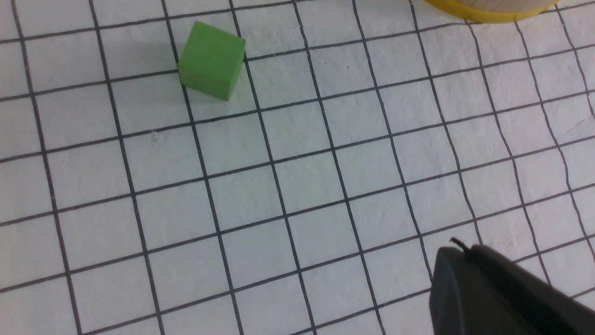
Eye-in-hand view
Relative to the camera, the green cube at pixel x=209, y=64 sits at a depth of 27.8 cm.
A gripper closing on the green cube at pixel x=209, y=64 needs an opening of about 3.8 cm.
